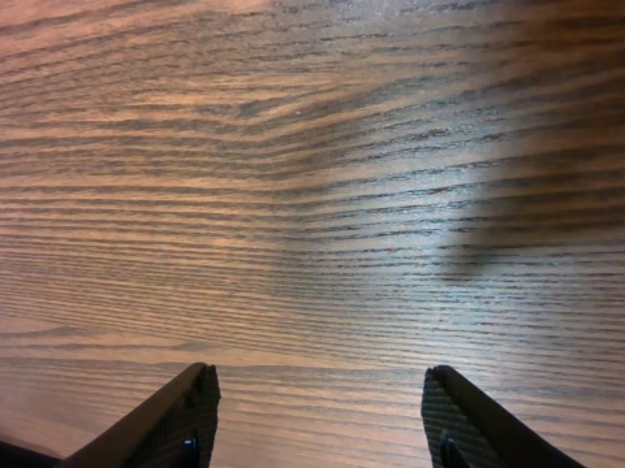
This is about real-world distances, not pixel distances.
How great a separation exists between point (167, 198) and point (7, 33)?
54 millimetres

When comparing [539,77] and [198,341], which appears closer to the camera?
[539,77]

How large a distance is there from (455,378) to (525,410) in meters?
0.063

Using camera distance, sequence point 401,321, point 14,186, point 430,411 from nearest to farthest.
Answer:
point 430,411
point 401,321
point 14,186

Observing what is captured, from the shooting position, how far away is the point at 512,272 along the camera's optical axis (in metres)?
0.097

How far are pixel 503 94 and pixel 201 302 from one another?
0.114m

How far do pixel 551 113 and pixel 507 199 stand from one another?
0.76 inches

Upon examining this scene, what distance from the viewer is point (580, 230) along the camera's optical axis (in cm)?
8.5

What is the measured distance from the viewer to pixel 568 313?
9.9cm

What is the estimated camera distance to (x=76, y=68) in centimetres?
10.3

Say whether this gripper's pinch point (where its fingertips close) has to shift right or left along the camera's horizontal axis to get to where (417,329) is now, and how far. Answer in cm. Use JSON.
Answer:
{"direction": "right", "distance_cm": 2.9}

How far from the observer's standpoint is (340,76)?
8.2 centimetres

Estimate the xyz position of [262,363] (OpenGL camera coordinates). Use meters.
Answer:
(-0.019, -0.049, -0.160)

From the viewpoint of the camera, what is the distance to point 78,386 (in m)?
0.245

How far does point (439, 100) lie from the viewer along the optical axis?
0.079 m

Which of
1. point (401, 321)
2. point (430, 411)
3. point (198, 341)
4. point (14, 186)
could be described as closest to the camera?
point (430, 411)

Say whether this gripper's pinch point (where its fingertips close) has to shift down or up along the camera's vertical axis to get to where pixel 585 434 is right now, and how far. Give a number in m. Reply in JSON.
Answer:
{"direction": "down", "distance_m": 0.026}

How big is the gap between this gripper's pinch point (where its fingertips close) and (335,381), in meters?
0.059

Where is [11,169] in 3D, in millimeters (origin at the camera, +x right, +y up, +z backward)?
(-97, 21, -137)

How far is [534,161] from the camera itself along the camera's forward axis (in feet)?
0.263

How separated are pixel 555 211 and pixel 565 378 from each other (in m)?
0.056

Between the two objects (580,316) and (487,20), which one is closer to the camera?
(487,20)

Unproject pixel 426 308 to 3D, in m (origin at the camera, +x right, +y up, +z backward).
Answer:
(0.031, -0.020, -0.114)

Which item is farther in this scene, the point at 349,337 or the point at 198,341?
the point at 198,341

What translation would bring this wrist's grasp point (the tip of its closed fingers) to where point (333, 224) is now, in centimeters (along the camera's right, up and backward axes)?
(0.4, 3.7, -1.1)

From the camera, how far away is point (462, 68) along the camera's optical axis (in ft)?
0.243

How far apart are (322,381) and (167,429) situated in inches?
3.65
